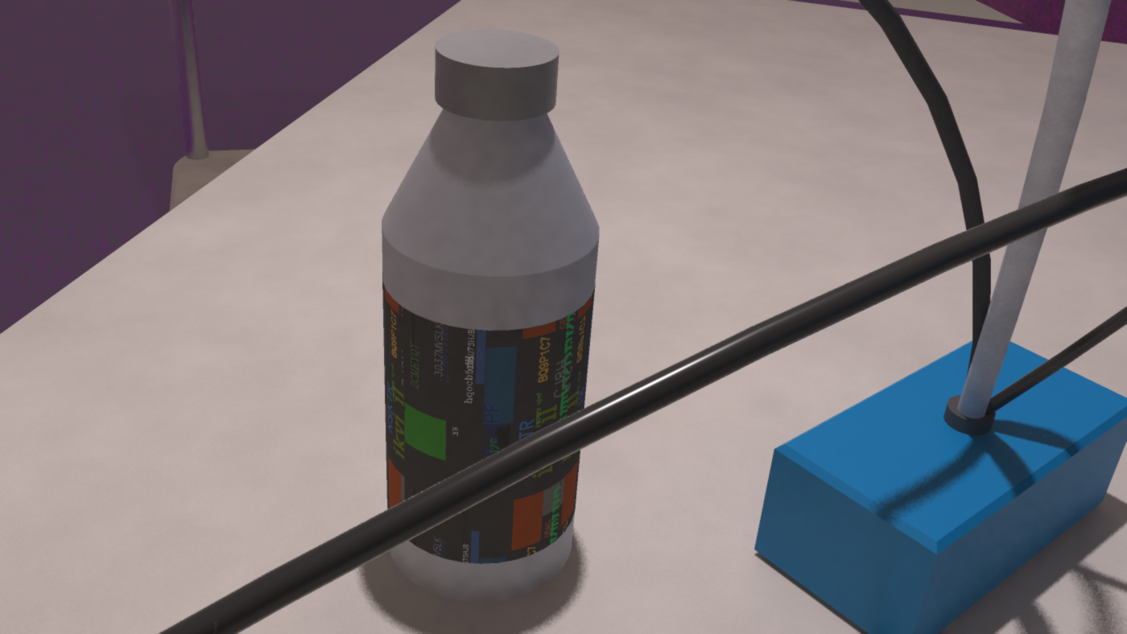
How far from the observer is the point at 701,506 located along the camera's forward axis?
369mm

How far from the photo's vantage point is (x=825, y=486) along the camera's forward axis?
12.52 inches

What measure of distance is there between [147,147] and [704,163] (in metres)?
2.272

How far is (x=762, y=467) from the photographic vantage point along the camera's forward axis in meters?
0.389

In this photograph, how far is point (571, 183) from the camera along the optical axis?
283 mm

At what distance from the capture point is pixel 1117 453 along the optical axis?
1.206 feet

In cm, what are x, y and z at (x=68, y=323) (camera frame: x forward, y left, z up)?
(44.0, 19.4, -0.2)

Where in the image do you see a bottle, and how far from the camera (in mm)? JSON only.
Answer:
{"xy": [487, 314], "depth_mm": 276}

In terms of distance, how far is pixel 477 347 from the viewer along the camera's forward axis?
28.1 centimetres

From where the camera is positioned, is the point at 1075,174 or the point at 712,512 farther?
the point at 1075,174

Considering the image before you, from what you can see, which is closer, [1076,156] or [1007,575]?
[1007,575]

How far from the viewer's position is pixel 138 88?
2.939m

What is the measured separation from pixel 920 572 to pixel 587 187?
326 mm

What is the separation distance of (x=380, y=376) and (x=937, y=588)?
0.213m

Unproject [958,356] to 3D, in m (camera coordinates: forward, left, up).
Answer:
(0.377, -0.133, -0.013)

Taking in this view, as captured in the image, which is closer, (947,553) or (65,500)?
(947,553)

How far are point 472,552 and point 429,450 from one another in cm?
3.5

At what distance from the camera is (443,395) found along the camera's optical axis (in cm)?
29.0
